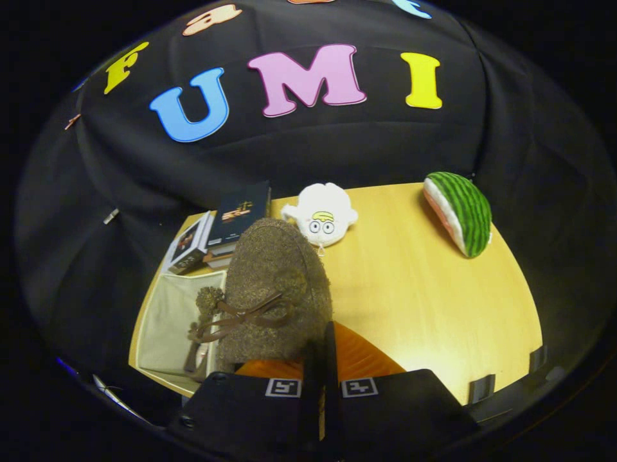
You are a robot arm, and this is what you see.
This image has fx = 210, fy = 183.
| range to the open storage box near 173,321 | 13.9 inches. |
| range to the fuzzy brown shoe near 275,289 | 5.0 inches. |
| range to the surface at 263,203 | 22.4 inches. |
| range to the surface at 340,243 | 22.0 inches. |
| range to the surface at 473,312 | 12.2 inches. |
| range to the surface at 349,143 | 28.4 inches. |
